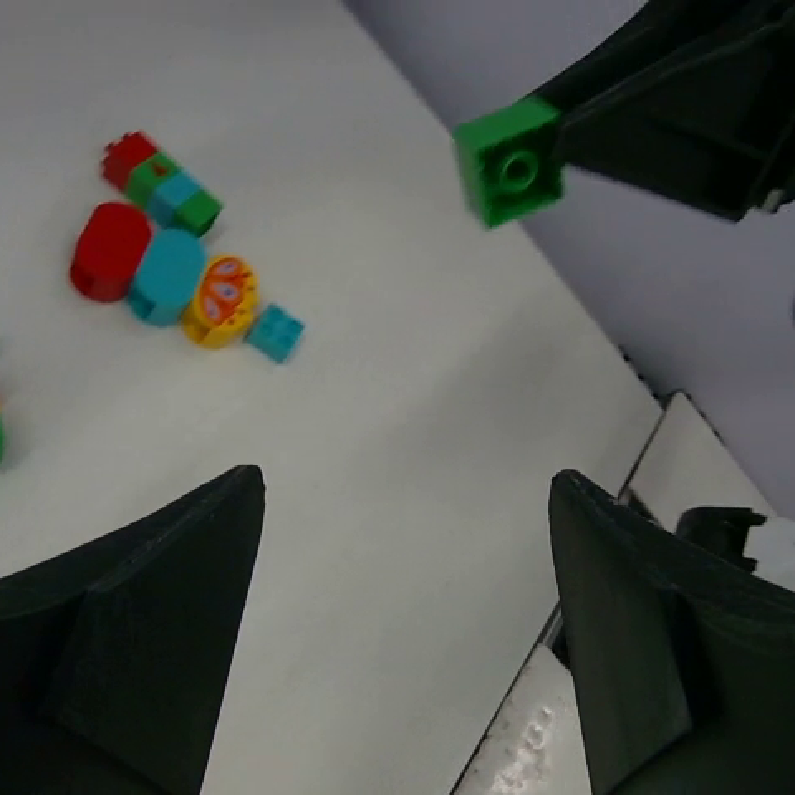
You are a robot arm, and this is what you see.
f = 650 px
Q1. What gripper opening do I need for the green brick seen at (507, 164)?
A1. About 32 mm.

